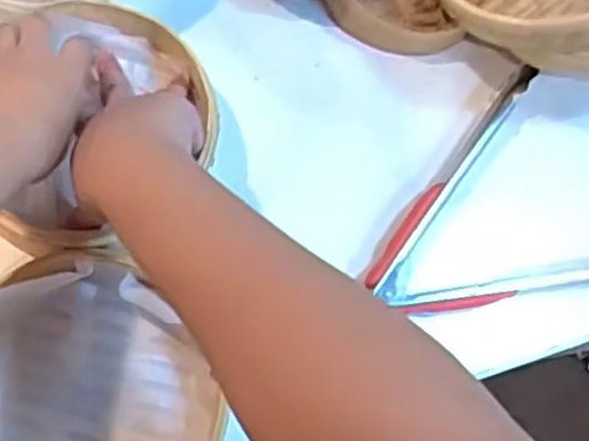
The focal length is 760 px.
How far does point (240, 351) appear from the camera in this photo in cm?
38.6

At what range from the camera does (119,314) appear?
0.550 meters

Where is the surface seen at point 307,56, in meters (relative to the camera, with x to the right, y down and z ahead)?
(0.006, -0.136, 0.675)

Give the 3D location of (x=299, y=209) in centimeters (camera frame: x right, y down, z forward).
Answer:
(0.1, -0.8, 67.0)

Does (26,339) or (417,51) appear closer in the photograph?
(26,339)

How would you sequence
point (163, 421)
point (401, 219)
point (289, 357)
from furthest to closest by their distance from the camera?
point (401, 219), point (163, 421), point (289, 357)

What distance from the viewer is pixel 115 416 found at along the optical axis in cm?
51.7

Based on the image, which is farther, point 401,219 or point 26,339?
point 401,219

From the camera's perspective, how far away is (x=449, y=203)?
65.8 centimetres

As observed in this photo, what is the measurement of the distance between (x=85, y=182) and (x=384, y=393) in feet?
0.728

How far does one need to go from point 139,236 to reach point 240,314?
7.9 centimetres

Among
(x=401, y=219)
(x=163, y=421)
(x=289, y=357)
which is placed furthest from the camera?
(x=401, y=219)

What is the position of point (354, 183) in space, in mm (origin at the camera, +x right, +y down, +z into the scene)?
(46, -29, 665)

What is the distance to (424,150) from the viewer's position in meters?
0.662

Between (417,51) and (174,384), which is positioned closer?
(174,384)

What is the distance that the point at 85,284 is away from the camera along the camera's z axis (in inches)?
21.67

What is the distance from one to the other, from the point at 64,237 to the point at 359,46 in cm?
29.5

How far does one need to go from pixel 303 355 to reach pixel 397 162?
32.5 centimetres

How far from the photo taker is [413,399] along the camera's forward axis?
33.1cm

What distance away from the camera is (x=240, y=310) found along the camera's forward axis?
386 millimetres

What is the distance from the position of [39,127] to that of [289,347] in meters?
0.213

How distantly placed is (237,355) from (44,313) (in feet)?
0.680

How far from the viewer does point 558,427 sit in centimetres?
165.8
